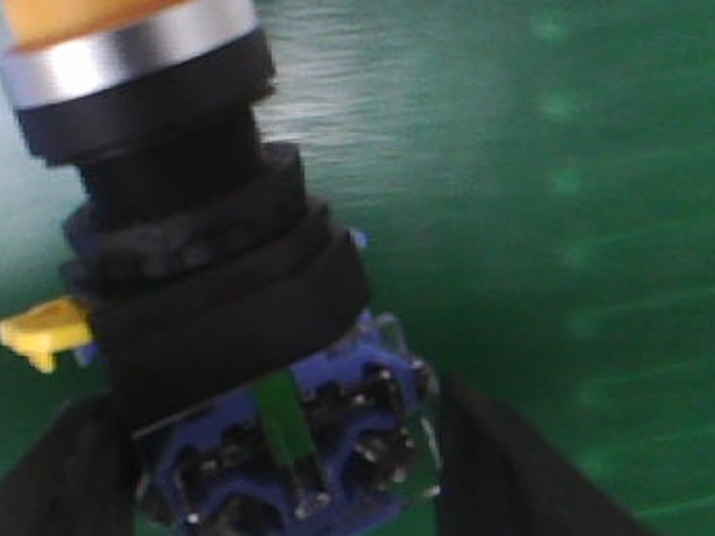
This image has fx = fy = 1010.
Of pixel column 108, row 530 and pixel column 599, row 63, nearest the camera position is pixel column 108, row 530.
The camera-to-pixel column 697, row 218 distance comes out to 21 cm.
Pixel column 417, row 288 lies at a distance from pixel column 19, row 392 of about 8 cm.
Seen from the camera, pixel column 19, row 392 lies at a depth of 20 cm.
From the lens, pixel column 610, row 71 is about 20 cm away.
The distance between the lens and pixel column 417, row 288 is 20 cm.
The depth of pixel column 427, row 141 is 20 cm.
